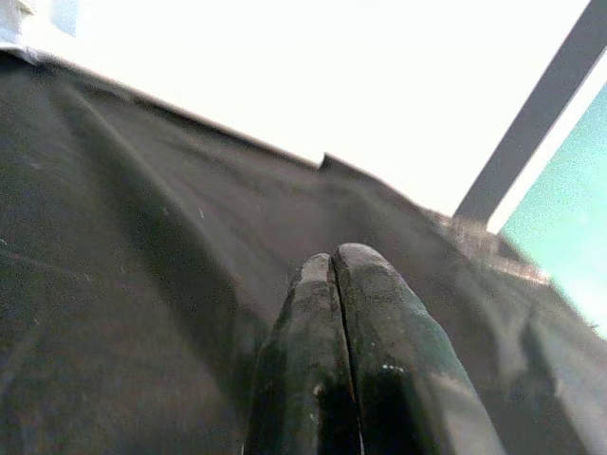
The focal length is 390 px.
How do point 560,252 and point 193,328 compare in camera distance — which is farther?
point 560,252

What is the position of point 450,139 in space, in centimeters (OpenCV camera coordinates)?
(25.1, -14.0, 65.7)

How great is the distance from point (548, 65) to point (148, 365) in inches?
27.98

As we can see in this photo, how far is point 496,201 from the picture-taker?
717mm

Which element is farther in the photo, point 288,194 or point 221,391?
point 288,194

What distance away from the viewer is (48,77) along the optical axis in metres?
0.385

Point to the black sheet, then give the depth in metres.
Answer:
(123, 246), 0.213 metres

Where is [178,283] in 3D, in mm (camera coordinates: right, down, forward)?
(-67, 33, 206)

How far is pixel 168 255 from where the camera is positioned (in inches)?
8.72

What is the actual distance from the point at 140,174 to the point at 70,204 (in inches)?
2.73

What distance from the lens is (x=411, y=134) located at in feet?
2.100

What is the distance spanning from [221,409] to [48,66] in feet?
1.385

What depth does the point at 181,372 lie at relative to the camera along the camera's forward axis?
0.163m

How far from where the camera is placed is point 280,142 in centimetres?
54.7

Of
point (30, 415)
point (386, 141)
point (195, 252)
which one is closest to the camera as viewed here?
point (30, 415)

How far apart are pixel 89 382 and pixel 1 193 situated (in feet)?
0.407

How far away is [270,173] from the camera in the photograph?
46.2 centimetres

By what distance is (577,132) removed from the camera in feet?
2.207
